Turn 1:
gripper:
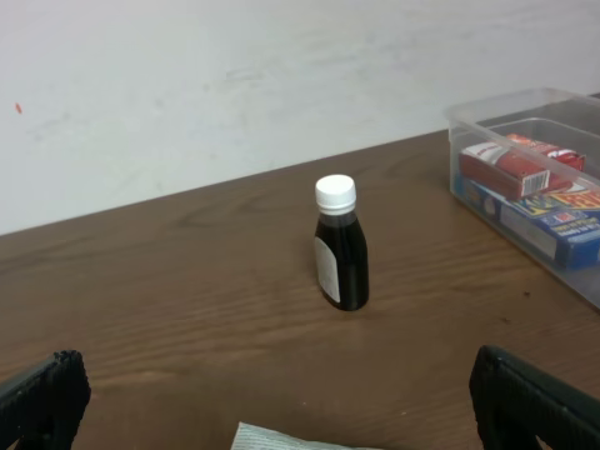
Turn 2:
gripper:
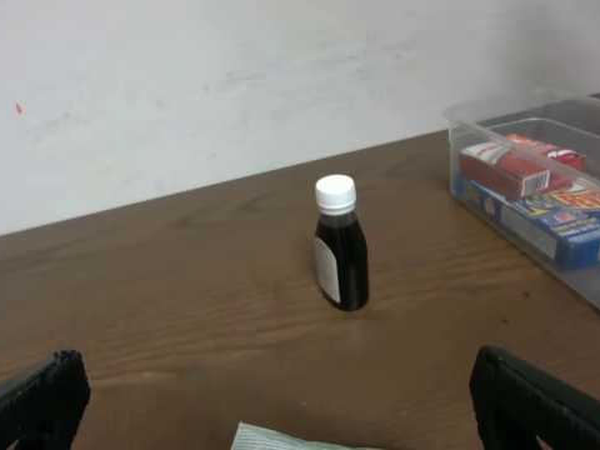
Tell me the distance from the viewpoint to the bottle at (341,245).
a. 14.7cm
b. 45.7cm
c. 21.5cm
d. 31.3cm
d.
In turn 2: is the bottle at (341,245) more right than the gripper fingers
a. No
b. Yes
b.
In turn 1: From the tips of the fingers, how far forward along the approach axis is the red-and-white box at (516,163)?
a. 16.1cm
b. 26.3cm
b.
